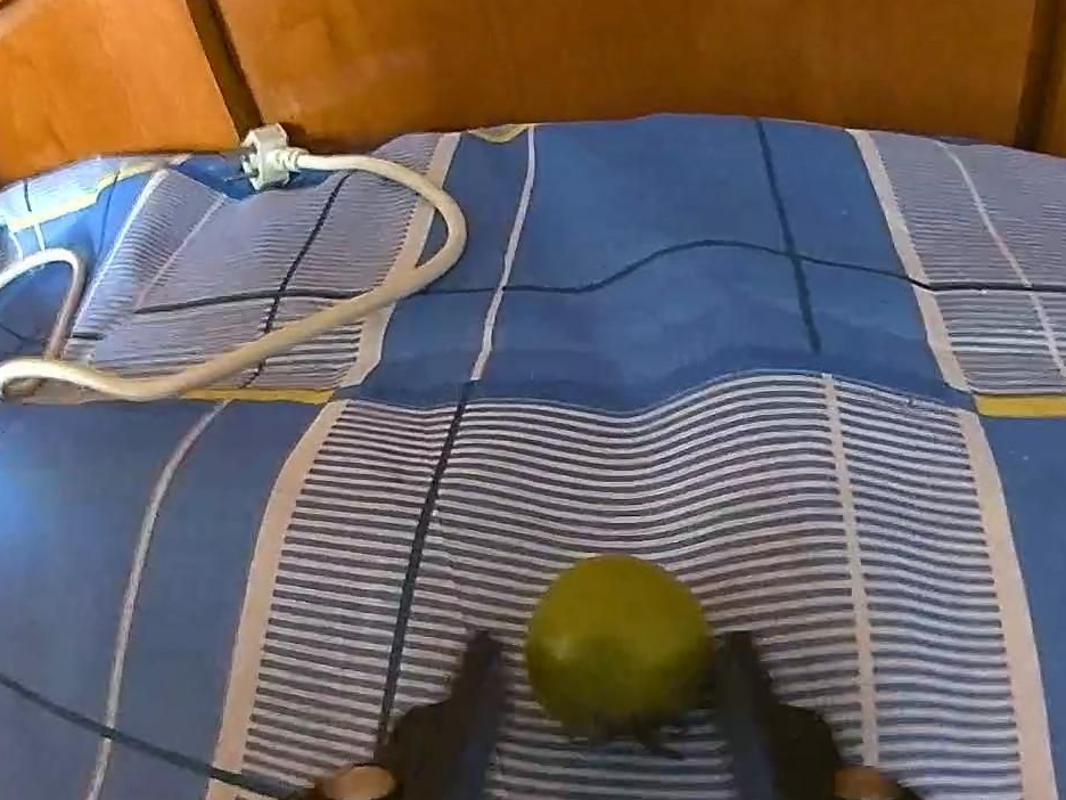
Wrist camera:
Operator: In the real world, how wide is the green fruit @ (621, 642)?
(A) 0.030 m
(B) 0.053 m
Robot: (A) 0.030 m
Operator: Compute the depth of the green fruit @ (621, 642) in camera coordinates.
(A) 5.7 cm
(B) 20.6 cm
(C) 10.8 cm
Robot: (C) 10.8 cm
